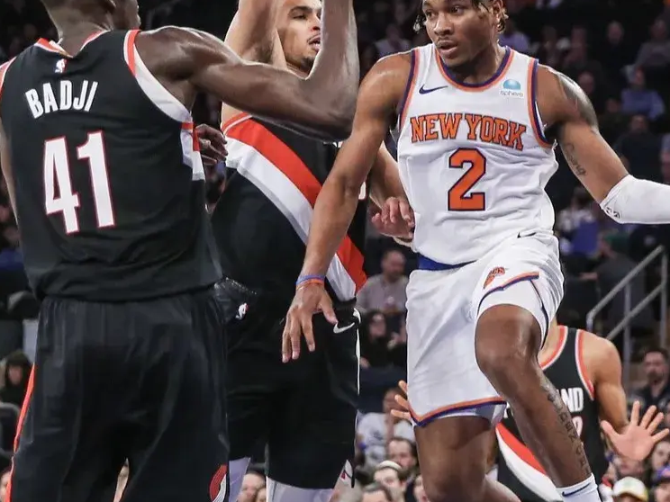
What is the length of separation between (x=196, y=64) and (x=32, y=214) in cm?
69

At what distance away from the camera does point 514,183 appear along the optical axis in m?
6.41

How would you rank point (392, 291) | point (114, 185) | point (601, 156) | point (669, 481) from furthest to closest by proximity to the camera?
1. point (392, 291)
2. point (669, 481)
3. point (601, 156)
4. point (114, 185)

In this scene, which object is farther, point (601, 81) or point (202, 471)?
point (601, 81)

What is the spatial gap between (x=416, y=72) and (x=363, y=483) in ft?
22.9

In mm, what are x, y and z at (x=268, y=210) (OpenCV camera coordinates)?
(-252, -152, 6251)

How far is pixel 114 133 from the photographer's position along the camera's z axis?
15.8 ft

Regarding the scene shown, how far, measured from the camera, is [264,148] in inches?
246

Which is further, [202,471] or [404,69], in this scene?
[404,69]

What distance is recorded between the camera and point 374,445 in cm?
1487

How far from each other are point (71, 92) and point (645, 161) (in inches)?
538

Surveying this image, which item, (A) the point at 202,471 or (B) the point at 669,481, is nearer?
(A) the point at 202,471

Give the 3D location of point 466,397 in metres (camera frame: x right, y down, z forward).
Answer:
(0.51, 0.57, 6.31)

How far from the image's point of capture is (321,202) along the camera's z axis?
6.03m

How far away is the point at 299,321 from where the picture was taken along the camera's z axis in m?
5.75

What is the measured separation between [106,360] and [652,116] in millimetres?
15302

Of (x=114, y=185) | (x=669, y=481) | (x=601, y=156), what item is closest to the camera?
(x=114, y=185)

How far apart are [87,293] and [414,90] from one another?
2144mm

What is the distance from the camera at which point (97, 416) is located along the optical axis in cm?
483

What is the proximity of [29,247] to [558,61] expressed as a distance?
54.5ft

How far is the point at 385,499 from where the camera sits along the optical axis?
37.9 feet

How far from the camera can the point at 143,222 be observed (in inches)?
190

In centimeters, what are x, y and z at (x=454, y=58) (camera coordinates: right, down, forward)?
(47, -77, 649)
